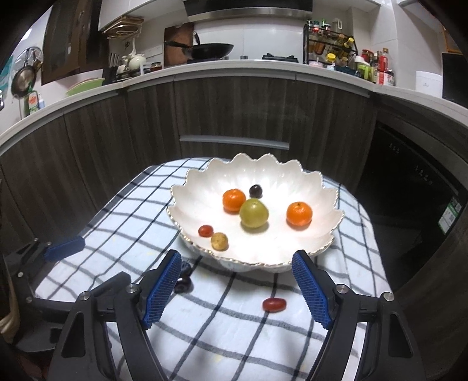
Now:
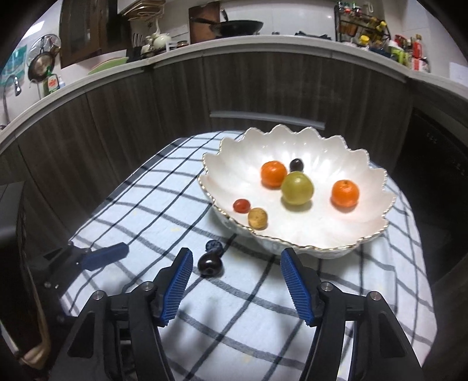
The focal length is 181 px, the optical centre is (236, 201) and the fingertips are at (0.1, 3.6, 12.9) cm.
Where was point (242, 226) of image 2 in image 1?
[203, 249]
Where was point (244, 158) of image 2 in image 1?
[208, 186]
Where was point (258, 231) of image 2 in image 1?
[220, 252]
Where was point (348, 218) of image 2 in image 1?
[301, 235]
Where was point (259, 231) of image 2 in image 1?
[219, 253]
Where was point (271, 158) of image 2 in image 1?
[233, 185]
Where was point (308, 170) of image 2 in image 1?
[266, 194]
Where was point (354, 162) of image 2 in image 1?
[308, 185]
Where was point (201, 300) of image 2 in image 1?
[176, 312]
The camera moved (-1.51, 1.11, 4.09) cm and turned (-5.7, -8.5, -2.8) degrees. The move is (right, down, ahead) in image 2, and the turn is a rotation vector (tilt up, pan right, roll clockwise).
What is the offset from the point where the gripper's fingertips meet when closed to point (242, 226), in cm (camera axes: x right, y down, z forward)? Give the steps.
Match in image 1: (203, 249)
Lens distortion: too large to triangulate
Depth ≈ 16.9 cm
Right of the camera = (x - centre x) · depth / focal length = (242 - 236) · 16.9 / 181 = 0.6 cm
Down from the camera = (y - centre y) · depth / focal length = (226 - 201) · 16.9 / 181 = 2.3 cm
Offset = (right, down, depth) - fingertips = (0.6, 2.3, 16.9) - (0.1, 3.6, 12.9) = (0.5, -1.3, 4.0) cm
Would closing now pinch that exact spot? no
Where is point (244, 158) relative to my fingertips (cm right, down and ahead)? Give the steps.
Match in image 1: (208, 186)
Lens distortion: small
Corrected for the turn = (208, 186) rotated by (5.7, 8.5, 2.8) degrees = (236, 167)
Disparity in y = 167 - 158 = 9 px, too small to triangulate
Depth ≈ 32.2 cm
Right of the camera ≈ 1.4 cm
Down from the camera ≈ -7.9 cm
Offset = (right, down, depth) - fingertips = (1.4, -7.9, 32.2) - (0.1, 3.6, 12.9) = (1.3, -11.5, 19.3) cm
Would closing now pinch that exact spot? no
